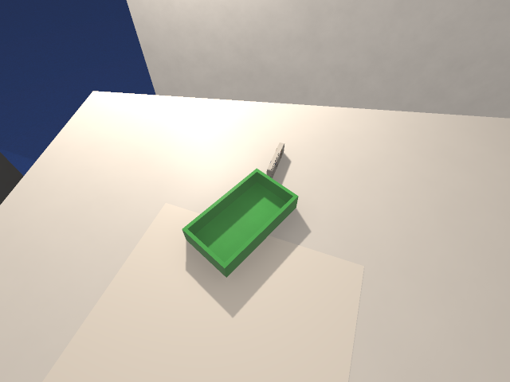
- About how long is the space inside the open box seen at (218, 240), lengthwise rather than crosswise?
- about 4.6 inches
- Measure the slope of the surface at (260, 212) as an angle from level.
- about 0°
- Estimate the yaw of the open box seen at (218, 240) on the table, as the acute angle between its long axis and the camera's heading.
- about 43°
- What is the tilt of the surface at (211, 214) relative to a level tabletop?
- about 87°
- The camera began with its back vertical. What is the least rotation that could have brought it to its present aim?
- about 52°
